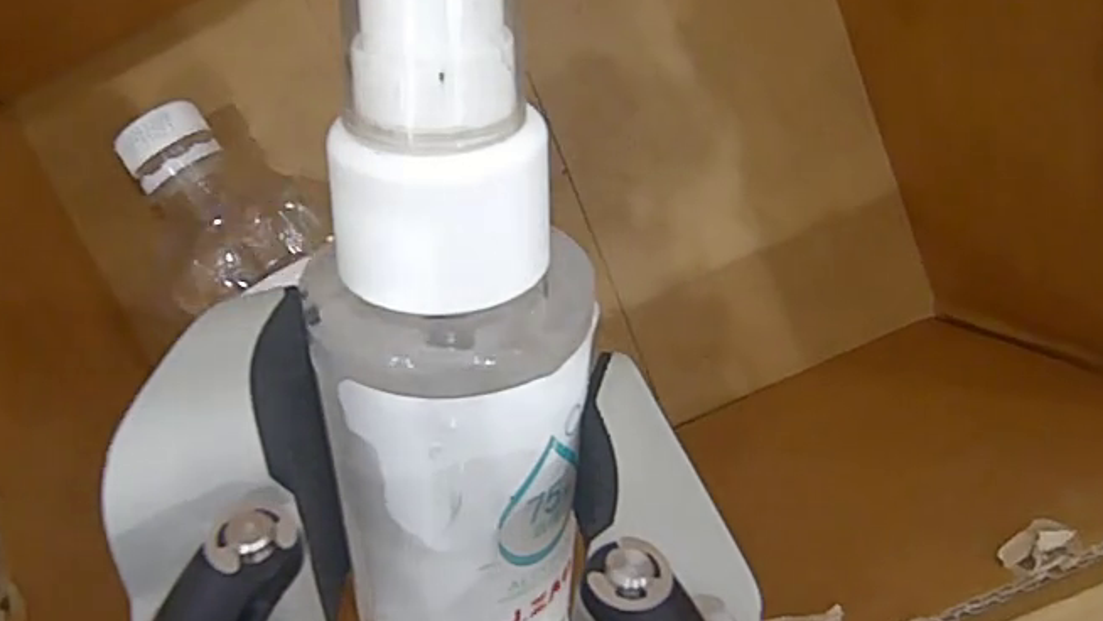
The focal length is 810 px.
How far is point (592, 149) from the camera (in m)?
0.299
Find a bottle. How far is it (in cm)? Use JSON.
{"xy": [451, 314], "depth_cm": 10.0}
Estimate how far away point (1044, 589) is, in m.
0.174
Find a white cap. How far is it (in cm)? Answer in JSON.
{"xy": [172, 124], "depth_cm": 25.4}
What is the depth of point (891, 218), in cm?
30.3
